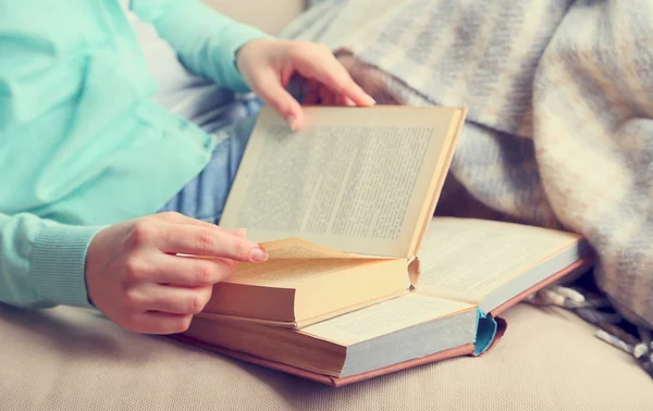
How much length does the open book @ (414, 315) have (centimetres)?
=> 32.0 centimeters
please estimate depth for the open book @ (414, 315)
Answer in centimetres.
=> 79.9 centimeters
